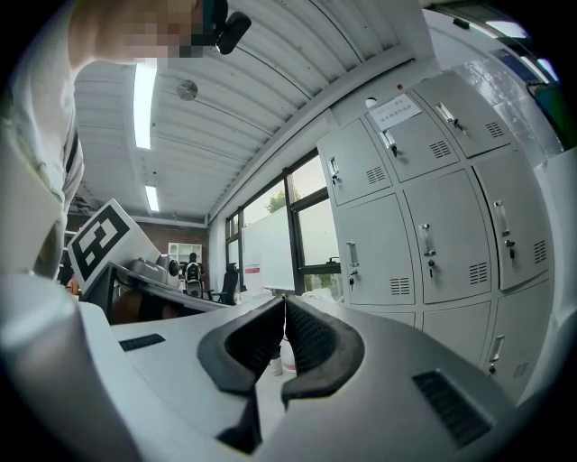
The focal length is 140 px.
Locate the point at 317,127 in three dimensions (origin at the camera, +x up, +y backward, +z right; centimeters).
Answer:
(118.0, -138.2, 36.4)

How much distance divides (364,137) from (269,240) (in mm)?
2007

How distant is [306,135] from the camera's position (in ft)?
4.906

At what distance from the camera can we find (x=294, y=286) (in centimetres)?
164.5

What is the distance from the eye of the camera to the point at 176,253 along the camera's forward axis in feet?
11.087

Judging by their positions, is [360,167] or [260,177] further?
[260,177]

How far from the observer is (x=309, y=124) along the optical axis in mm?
1402

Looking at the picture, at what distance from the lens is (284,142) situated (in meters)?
1.676

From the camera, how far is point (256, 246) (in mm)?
2575

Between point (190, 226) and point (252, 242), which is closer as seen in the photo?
point (252, 242)

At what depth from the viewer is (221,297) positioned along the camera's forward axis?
1970mm

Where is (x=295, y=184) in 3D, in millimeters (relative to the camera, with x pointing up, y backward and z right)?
(651, -2013, 124)

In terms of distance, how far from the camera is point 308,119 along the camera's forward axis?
1360 mm

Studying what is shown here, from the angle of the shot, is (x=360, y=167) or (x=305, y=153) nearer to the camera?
(x=360, y=167)

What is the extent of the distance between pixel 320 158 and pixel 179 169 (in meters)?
2.608

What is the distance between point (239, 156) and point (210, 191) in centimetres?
138.1

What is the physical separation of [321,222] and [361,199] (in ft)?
3.269
